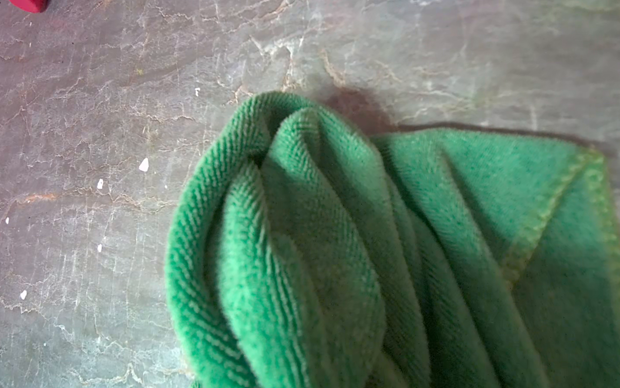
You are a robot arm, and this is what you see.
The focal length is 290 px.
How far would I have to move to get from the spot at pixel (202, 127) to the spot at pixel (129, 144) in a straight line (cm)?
7.0cm
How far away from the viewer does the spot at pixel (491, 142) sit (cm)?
9.9cm
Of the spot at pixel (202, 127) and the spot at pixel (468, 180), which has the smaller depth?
The spot at pixel (468, 180)
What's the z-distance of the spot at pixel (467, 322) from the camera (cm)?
8.5cm
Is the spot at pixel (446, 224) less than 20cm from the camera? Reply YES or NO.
YES
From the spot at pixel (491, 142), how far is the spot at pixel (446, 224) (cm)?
3.1cm
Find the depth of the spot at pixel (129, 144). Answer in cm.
20.5cm
